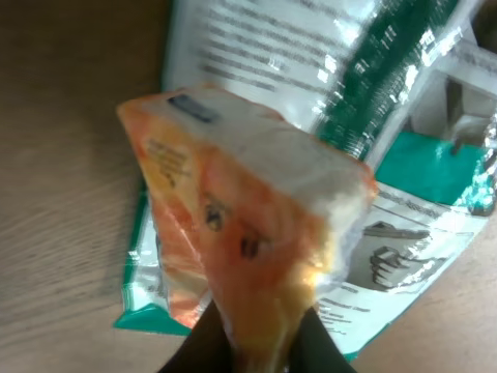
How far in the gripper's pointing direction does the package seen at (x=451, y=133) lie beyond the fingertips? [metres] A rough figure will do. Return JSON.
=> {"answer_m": 0.03}
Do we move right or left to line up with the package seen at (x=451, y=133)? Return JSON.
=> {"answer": "right"}
